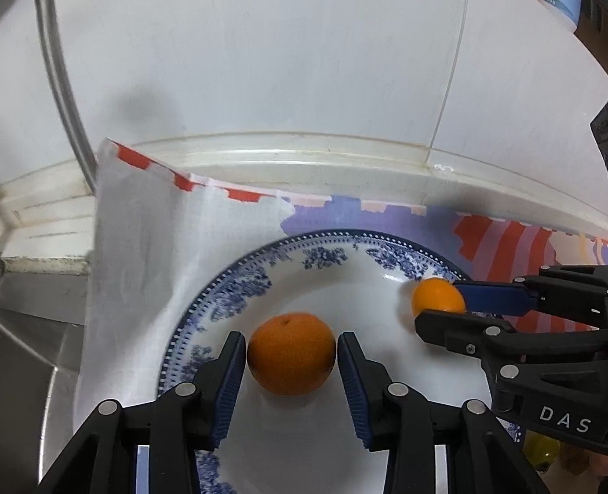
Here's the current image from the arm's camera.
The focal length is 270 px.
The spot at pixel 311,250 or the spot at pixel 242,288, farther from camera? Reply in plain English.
My answer is the spot at pixel 311,250.
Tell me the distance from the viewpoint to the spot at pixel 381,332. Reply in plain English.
Roughly 15.2 centimetres from the viewpoint.
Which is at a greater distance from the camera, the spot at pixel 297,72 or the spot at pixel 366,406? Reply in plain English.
The spot at pixel 297,72 is more distant.
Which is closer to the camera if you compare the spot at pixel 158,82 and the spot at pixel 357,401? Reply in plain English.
The spot at pixel 357,401, by the look of it.
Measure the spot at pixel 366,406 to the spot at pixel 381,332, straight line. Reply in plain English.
roughly 9.1 centimetres
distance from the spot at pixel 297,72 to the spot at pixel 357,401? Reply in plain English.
That's roughly 19.2 centimetres.
